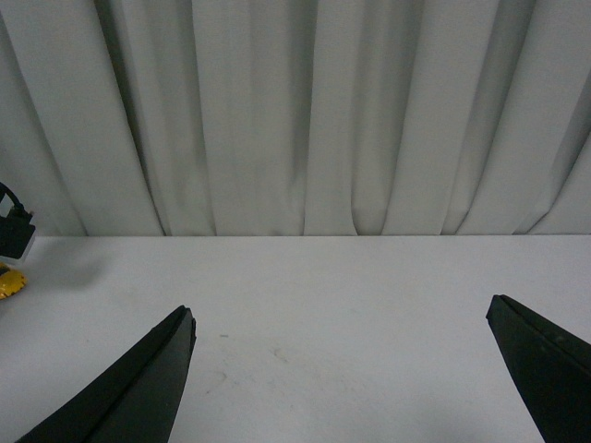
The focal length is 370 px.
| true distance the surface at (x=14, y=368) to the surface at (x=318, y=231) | 41.9 cm |
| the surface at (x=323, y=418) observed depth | 33.7 cm |
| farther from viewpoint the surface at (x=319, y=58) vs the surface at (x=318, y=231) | the surface at (x=318, y=231) |
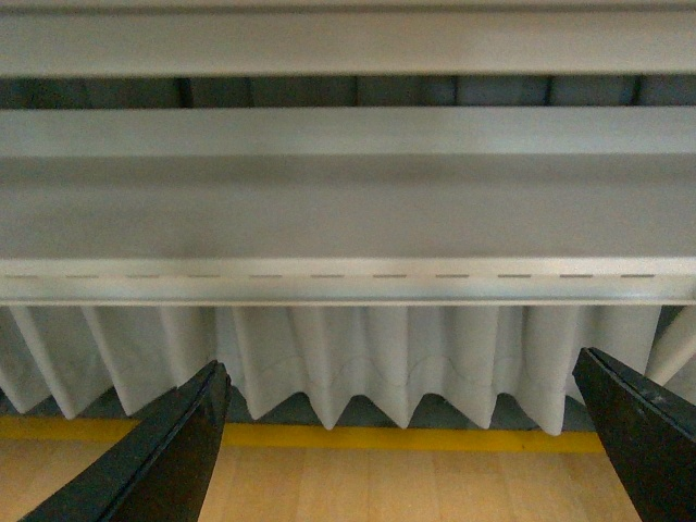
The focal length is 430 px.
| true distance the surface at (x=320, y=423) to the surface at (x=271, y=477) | 12.2 cm |
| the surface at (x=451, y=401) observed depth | 76.3 cm |
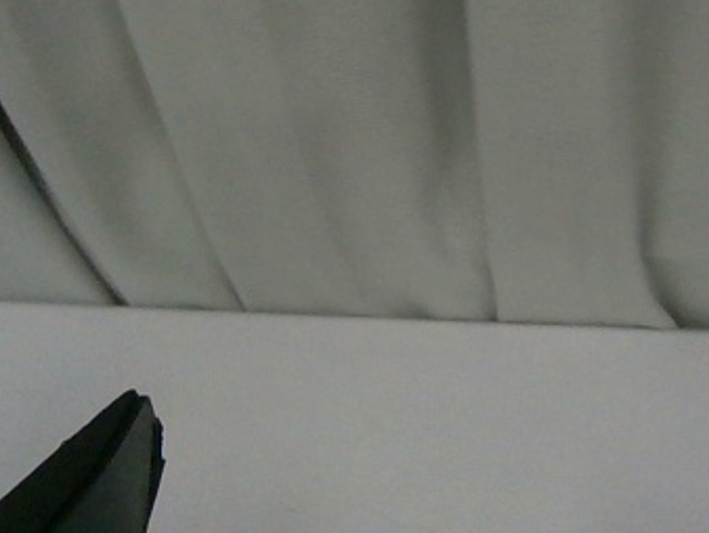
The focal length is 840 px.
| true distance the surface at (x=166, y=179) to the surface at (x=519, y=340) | 19.2 cm |
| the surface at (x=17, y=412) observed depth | 44.3 cm |
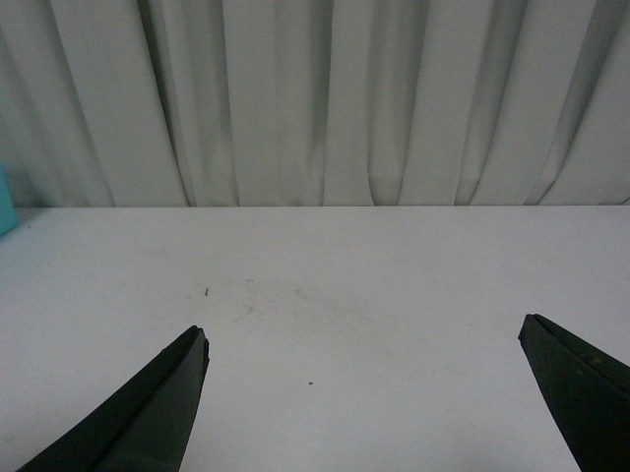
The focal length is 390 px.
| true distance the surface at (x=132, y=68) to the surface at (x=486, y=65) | 48.5 cm |
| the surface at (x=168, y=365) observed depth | 8.2 cm |
